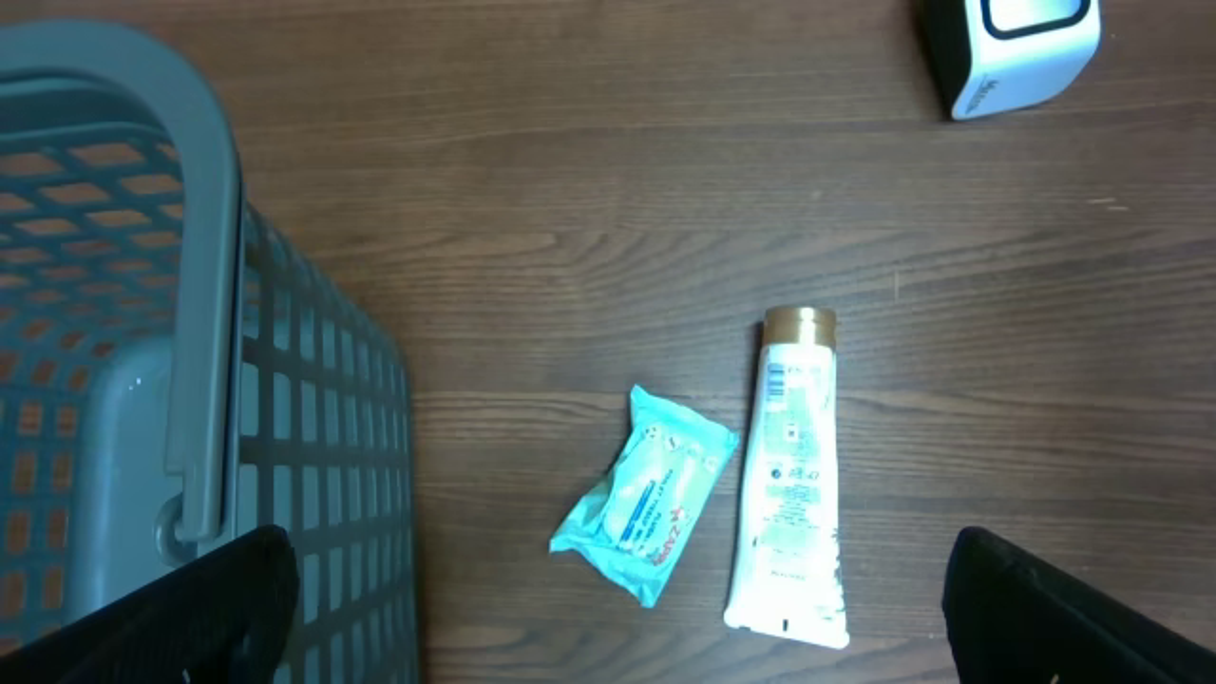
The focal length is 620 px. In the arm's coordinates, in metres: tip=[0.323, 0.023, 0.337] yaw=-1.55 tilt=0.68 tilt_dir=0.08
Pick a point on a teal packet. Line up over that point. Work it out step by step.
Teal packet: pixel (627, 525)
Going straight down, the gripper lands at: (630, 503)
Offset right in the picture: about -0.001 m
Offset up in the picture: about -0.014 m
Picture right, in the arm's axes = (cos(yaw), sin(yaw)) = (cos(-1.55), sin(-1.55)) = (0.021, -1.000)
Picture up, in the arm's axes = (-sin(yaw), cos(yaw)) = (1.000, 0.021)
Move = offset right * picture right + offset up * picture up = -0.001 * (0.021, -1.000) + (-0.014) * (1.000, 0.021) = (-0.014, 0.001) m
New position = tip + move = (0.323, 0.023) + (-0.014, 0.001) = (0.309, 0.024) m
Length of the move = sqrt((-0.014)^2 + 0.001^2) = 0.014 m
Lined up already (within 0.02 m)? 0.014 < 0.02, so yes
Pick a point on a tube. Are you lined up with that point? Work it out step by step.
Tube: pixel (787, 591)
Going straight down, the gripper lands at: (630, 503)
Offset right in the picture: about 0.099 m
Offset up in the picture: about -0.052 m
Picture right, in the arm's axes = (cos(yaw), sin(yaw)) = (cos(-1.55), sin(-1.55)) = (0.021, -1.000)
Picture up, in the arm's axes = (-sin(yaw), cos(yaw)) = (1.000, 0.021)
Move = offset right * picture right + offset up * picture up = 0.099 * (0.021, -1.000) + (-0.052) * (1.000, 0.021) = (-0.050, -0.100) m
New position = tip + move = (0.323, 0.023) + (-0.050, -0.100) = (0.273, -0.077) m
Length of the move = sqrt((-0.050)^2 + (-0.100)^2) = 0.112 m
Lined up (within 0.02 m)? 0.112 >= 0.02, so no
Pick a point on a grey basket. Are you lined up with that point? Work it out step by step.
Grey basket: pixel (204, 390)
Going straight down, the gripper lands at: (630, 503)
Offset right in the picture: about -0.116 m
Offset up in the picture: about 0.035 m
Picture right, in the arm's axes = (cos(yaw), sin(yaw)) = (cos(-1.55), sin(-1.55)) = (0.021, -1.000)
Picture up, in the arm's axes = (-sin(yaw), cos(yaw)) = (1.000, 0.021)
Move = offset right * picture right + offset up * picture up = -0.116 * (0.021, -1.000) + 0.035 * (1.000, 0.021) = (0.033, 0.117) m
New position = tip + move = (0.323, 0.023) + (0.033, 0.117) = (0.356, 0.140) m
Length of the move = sqrt(0.033^2 + 0.117^2) = 0.122 m
Lined up (within 0.02 m)? 0.122 >= 0.02, so no
